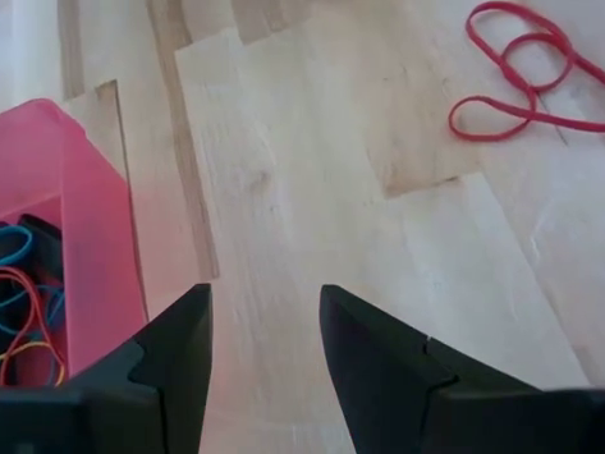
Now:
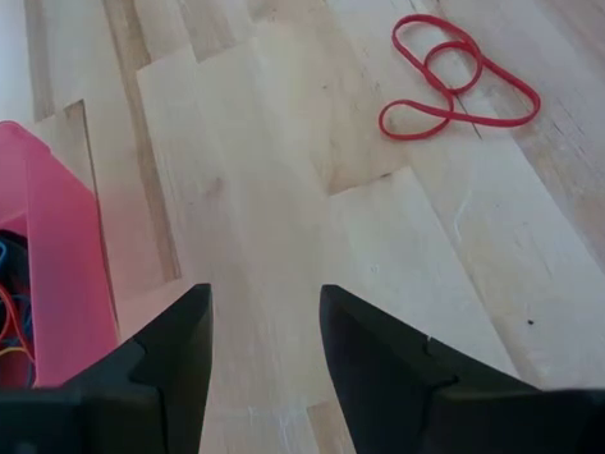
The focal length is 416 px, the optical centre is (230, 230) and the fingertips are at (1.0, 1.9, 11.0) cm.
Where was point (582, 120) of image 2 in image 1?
out of view
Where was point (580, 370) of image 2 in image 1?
out of view
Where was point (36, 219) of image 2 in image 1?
[71, 207]
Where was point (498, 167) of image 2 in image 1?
[585, 176]
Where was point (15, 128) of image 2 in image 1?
[50, 107]
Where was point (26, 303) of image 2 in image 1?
[50, 295]
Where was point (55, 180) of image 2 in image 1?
[88, 164]
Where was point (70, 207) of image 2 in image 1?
[102, 194]
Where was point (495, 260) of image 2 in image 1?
[579, 282]
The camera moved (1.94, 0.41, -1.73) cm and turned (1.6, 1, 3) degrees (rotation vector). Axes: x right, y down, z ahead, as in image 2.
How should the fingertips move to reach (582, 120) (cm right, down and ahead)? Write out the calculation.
In image 1: out of view, so can't triangulate
Estimated depth: about 18.5 cm
Right of the camera: about 15.9 cm
Down from the camera: about -4.9 cm
From the fingertips = (right, down, depth) - fingertips = (15.9, -4.9, 18.5) - (1.0, 1.9, 11.0) = (14.9, -6.8, 7.5) cm
Between the fingers? no
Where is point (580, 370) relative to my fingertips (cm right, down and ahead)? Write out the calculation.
In image 1: out of view, so can't triangulate
Estimated depth: about 15.8 cm
Right of the camera: about 13.5 cm
Down from the camera: about 5.4 cm
From the fingertips = (right, down, depth) - fingertips = (13.5, 5.4, 15.8) - (1.0, 1.9, 11.0) = (12.5, 3.5, 4.8) cm
Between the fingers? no
